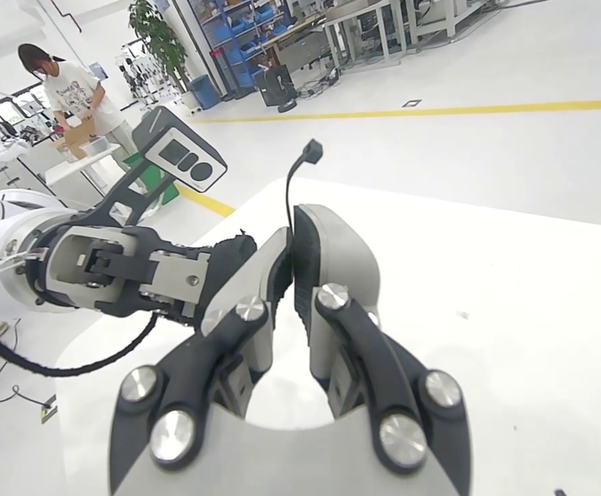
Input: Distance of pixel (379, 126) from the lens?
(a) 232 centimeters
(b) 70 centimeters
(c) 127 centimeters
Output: (a)
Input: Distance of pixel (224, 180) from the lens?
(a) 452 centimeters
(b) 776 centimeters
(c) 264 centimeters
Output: (c)
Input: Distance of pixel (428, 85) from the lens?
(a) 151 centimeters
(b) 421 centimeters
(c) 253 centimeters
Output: (c)
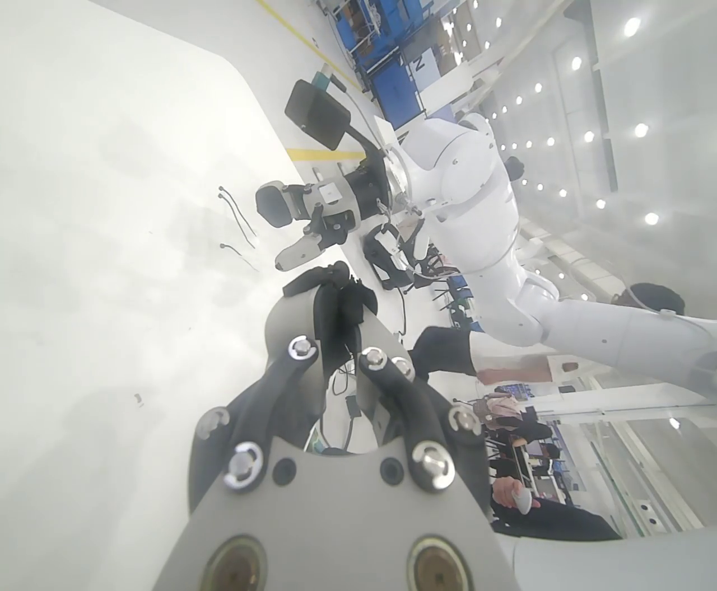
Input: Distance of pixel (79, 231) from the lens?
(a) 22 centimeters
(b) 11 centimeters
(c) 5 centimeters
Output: (a)
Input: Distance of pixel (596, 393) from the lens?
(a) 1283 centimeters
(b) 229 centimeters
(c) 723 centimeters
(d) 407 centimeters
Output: (d)
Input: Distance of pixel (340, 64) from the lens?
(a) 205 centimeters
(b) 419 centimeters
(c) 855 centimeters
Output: (b)
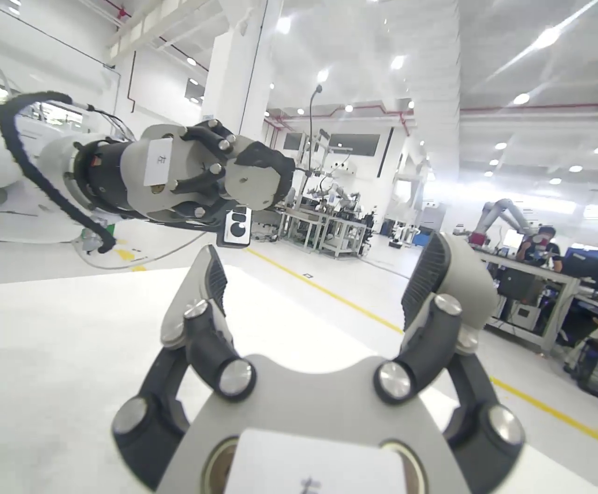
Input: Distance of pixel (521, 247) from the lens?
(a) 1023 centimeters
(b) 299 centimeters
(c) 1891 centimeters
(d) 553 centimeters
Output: (b)
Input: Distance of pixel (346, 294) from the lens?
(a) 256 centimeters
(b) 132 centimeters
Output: (a)
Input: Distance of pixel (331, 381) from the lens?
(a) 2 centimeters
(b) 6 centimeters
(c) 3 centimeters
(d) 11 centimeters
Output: (b)
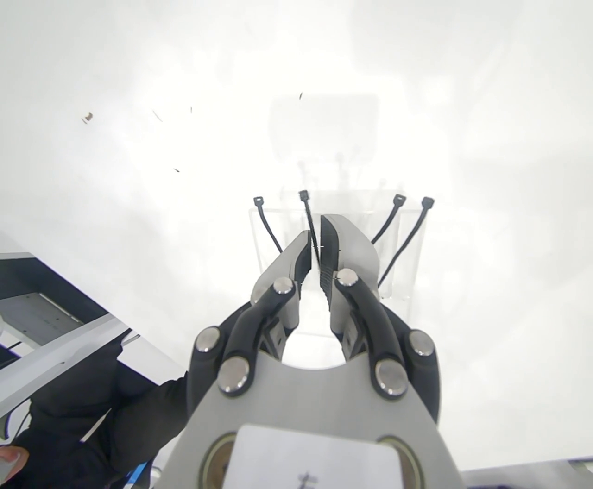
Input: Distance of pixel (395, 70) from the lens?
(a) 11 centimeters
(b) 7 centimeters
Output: (a)
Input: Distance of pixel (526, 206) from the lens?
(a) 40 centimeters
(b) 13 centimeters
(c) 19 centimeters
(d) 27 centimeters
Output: (b)
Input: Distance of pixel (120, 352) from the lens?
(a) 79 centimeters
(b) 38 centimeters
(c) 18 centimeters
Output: (a)
